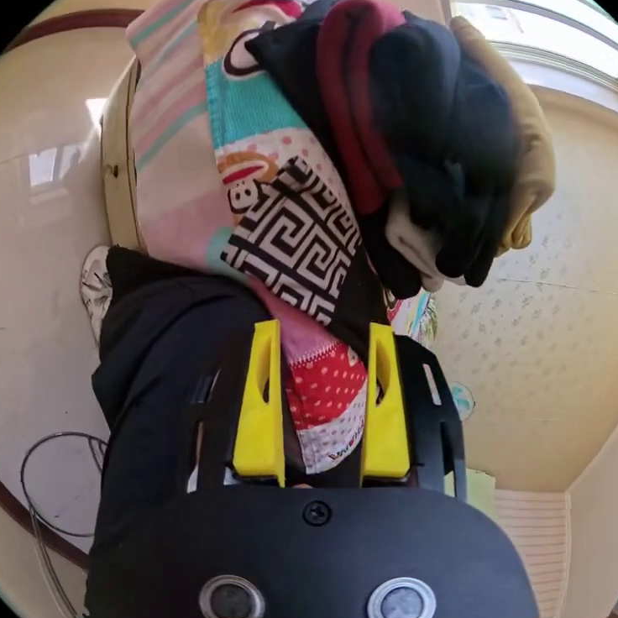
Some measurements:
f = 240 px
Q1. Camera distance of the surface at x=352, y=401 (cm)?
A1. 31.1

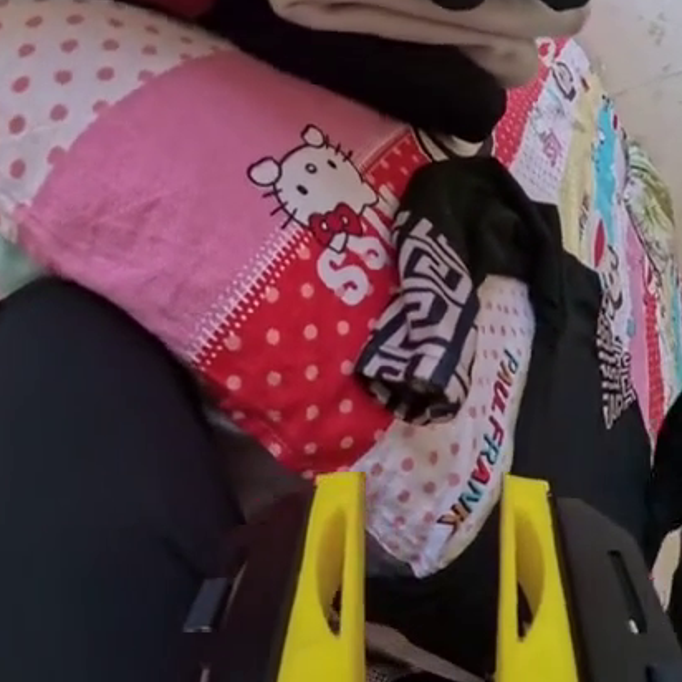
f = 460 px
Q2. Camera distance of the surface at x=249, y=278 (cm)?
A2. 28.8

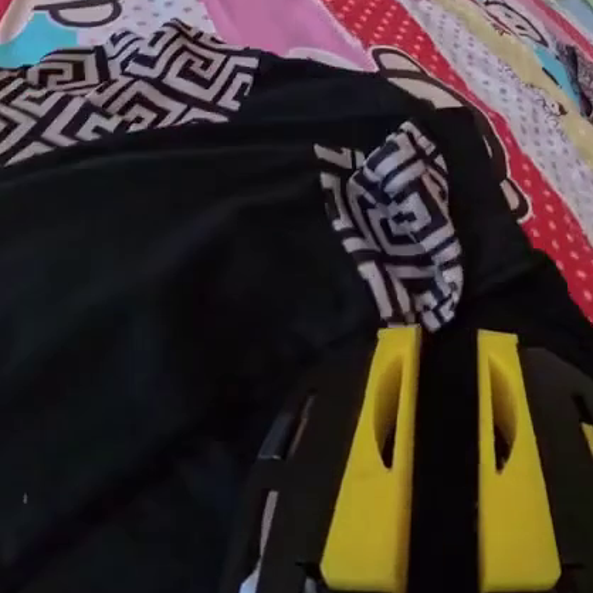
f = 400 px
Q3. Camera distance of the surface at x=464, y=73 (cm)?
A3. 41.5

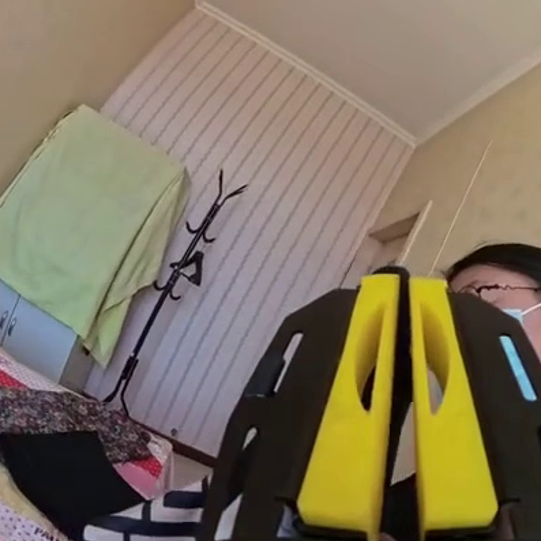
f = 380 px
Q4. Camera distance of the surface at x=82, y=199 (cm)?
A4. 258.2

